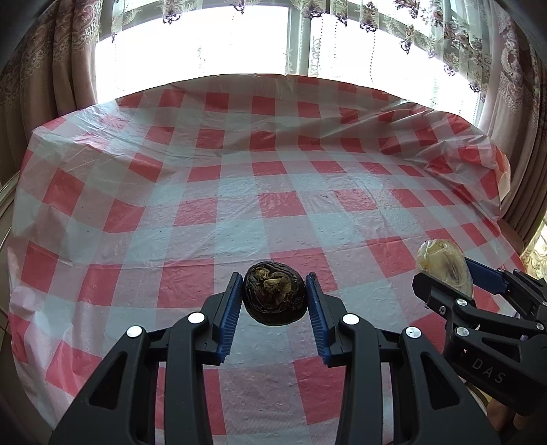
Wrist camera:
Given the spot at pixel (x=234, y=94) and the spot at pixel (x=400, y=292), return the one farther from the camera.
spot at pixel (x=234, y=94)

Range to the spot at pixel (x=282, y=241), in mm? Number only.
230

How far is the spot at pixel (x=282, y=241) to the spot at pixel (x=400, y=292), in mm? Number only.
140

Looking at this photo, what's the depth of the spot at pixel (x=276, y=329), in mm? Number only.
156

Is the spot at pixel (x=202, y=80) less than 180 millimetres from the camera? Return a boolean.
False

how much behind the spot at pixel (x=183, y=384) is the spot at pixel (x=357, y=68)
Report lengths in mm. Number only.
445

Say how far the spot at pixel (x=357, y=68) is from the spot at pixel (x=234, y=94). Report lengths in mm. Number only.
408

